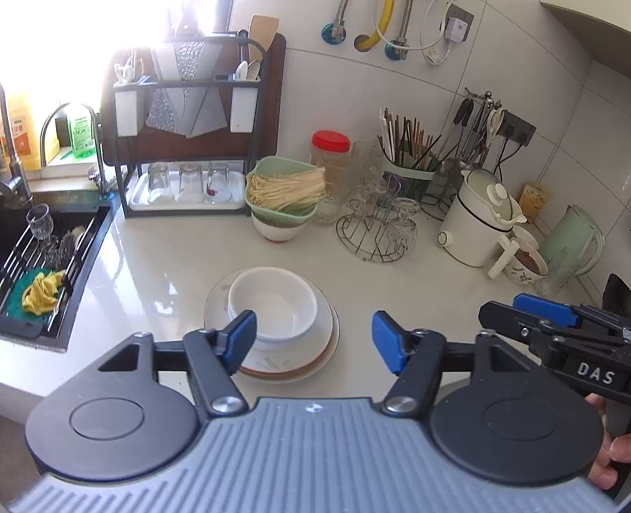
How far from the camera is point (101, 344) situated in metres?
0.346

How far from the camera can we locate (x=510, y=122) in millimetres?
754

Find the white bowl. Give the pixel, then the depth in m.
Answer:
(274,304), 0.447 m

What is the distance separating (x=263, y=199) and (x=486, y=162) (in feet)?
2.577

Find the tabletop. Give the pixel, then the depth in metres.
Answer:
(158,268), 0.481 metres

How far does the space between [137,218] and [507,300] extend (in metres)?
0.897

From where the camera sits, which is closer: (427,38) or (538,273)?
(427,38)

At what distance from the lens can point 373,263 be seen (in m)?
0.617

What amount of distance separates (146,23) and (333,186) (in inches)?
19.43

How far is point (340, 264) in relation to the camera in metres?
0.592

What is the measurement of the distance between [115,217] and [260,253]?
34.8cm

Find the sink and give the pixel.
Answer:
[43,261]

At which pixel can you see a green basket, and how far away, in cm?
(284, 197), 53.3 cm

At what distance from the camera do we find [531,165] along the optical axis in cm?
90.9

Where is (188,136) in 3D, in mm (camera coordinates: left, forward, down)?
(248, 514, -219)

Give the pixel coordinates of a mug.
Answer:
[527, 266]

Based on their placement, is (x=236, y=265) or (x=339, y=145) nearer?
(x=236, y=265)

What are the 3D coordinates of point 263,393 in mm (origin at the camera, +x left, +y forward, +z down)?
(71, 368, 200)

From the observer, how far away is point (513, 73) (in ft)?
2.091

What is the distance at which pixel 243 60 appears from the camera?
0.447 m

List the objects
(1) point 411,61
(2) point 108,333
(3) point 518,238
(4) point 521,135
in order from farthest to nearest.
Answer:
(4) point 521,135, (3) point 518,238, (1) point 411,61, (2) point 108,333

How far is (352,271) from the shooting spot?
1.923ft
